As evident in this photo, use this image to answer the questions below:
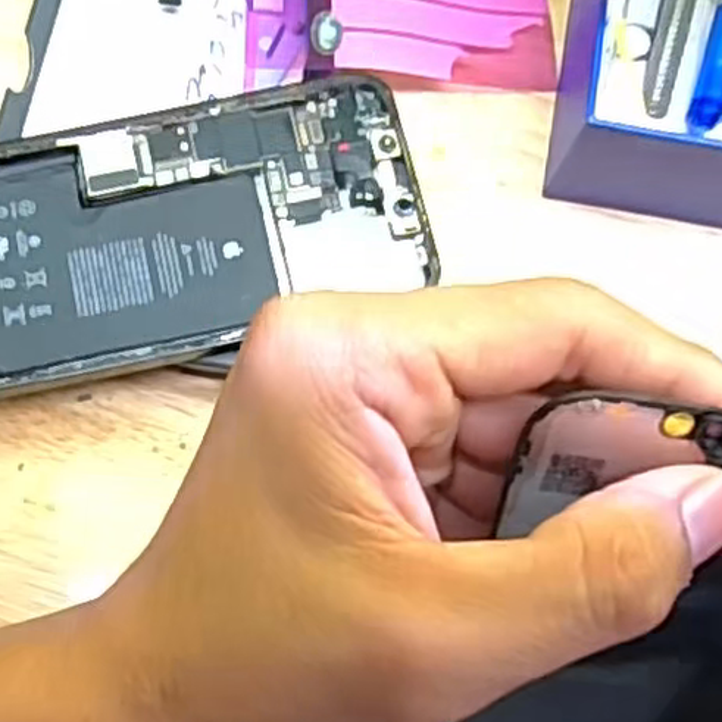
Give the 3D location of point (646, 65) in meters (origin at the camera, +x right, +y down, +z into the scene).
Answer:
(0.089, -0.094, 0.329)

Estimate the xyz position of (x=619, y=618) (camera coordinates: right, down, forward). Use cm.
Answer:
(3.7, 3.9, 14.3)

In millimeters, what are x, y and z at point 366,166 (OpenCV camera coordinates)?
(0, -57, 291)

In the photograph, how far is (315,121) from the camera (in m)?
0.290

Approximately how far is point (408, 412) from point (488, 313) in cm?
2.1

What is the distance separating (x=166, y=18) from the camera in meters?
0.318

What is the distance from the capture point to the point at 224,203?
0.915 ft

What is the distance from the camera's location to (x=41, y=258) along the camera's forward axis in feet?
0.873

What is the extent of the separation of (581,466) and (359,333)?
1.90 inches

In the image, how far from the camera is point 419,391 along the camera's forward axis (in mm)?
155

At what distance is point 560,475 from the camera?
0.562 ft

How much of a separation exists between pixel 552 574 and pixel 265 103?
0.192m

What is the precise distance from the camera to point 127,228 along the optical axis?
0.272 metres

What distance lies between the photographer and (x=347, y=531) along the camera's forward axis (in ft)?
0.489

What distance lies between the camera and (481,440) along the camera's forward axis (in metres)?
0.178
